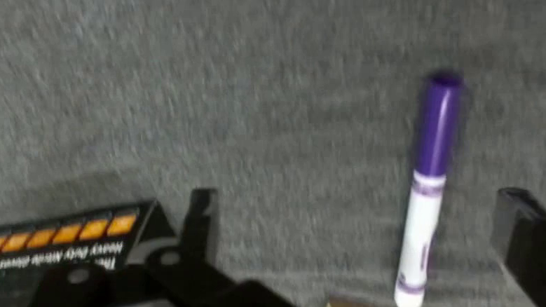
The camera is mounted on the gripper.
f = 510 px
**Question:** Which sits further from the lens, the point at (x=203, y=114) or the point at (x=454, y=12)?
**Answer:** The point at (x=203, y=114).

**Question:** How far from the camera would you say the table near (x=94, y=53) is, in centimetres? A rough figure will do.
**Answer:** 24 centimetres.

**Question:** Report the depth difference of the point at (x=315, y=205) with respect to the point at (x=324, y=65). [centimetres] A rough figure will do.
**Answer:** 5 centimetres.

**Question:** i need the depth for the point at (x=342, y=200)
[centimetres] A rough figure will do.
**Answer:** 28 centimetres.

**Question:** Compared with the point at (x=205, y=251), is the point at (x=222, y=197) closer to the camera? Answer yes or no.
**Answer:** No.

